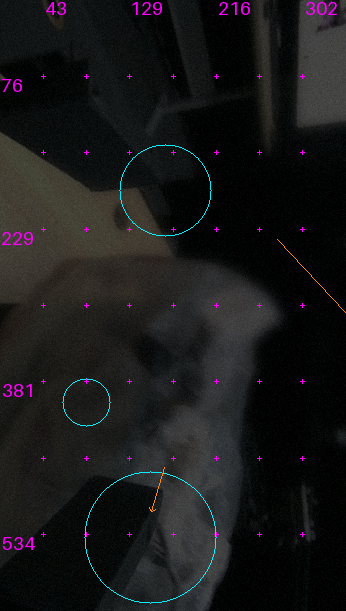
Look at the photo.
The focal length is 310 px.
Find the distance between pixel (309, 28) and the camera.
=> Roughly 1539mm
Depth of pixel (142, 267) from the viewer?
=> Roughly 204mm
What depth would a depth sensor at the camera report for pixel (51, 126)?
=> Roughly 64mm
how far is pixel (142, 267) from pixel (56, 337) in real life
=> Roughly 68mm
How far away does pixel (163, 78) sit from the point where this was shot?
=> Roughly 2125mm
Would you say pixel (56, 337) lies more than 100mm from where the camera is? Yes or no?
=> Yes
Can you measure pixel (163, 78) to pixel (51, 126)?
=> Roughly 2560mm
